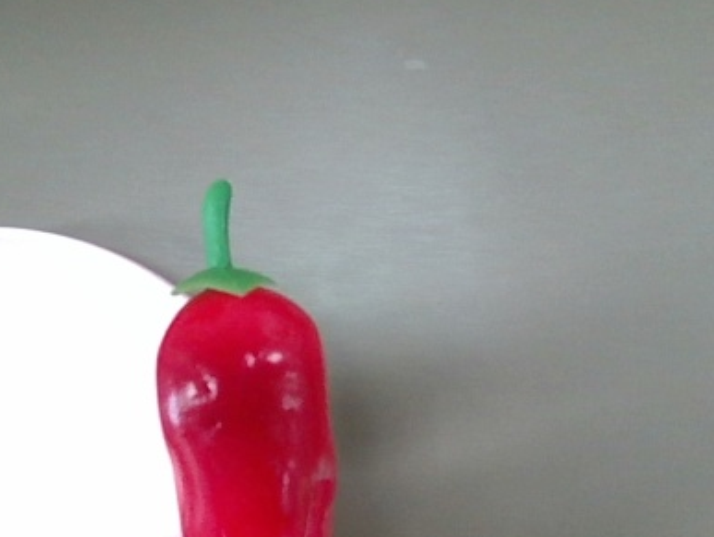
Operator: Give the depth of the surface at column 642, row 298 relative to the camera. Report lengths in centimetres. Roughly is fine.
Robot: 25 centimetres
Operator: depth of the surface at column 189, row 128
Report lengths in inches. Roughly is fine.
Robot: 10 inches
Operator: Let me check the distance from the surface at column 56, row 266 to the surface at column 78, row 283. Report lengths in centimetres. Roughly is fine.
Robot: 1 centimetre
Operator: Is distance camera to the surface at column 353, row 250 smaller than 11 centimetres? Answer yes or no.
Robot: No
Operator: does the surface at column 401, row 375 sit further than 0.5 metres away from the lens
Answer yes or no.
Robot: No
